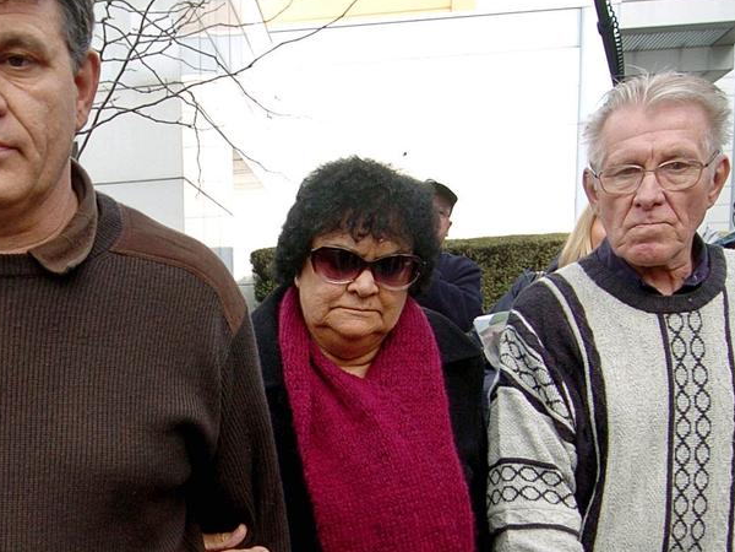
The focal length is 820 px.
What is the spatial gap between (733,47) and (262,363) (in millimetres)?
11957

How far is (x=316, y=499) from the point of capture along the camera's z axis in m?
1.71

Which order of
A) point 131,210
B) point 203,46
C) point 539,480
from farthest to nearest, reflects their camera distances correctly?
point 203,46, point 539,480, point 131,210

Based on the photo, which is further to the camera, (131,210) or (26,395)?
(131,210)

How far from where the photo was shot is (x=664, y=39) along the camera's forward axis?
1171cm

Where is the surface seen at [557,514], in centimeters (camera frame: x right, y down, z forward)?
(37, 46, 160)

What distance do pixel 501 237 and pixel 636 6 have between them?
3.26m

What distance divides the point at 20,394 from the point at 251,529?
491mm

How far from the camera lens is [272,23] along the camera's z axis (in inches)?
632

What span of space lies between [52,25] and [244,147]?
10.1 meters

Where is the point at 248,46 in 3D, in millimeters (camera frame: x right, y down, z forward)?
(-1624, -3076, 11273)

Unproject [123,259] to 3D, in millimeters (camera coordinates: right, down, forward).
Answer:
(-368, -25, 1216)

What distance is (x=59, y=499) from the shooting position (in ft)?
3.45

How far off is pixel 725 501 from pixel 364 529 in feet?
2.32

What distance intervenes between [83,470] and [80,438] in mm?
43

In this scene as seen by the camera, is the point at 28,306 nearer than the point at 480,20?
Yes

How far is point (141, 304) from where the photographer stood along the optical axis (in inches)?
46.9

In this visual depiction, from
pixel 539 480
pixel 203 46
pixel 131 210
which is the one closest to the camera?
pixel 131 210

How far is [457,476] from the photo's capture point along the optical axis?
5.85ft

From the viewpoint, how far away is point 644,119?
179cm

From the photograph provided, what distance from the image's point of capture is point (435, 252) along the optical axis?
198 cm

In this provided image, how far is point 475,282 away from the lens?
374 centimetres

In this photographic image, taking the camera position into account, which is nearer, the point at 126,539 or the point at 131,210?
the point at 126,539
